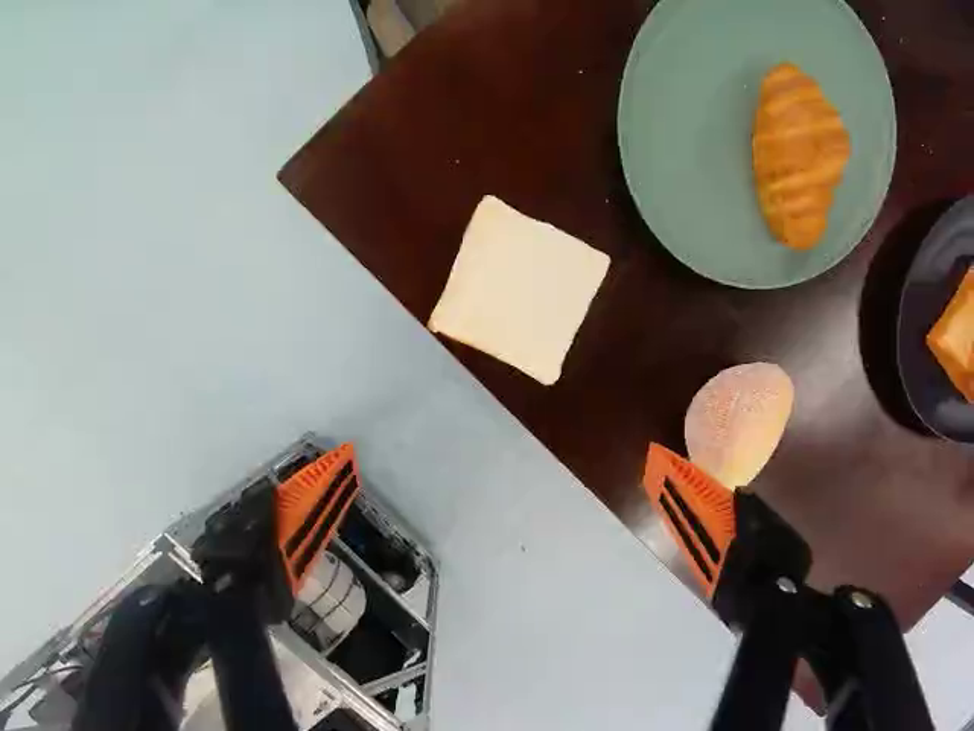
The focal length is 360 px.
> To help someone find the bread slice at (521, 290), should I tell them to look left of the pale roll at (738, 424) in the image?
yes
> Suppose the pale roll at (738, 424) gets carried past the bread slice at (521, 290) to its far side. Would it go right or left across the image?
left
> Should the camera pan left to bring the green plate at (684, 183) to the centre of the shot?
no
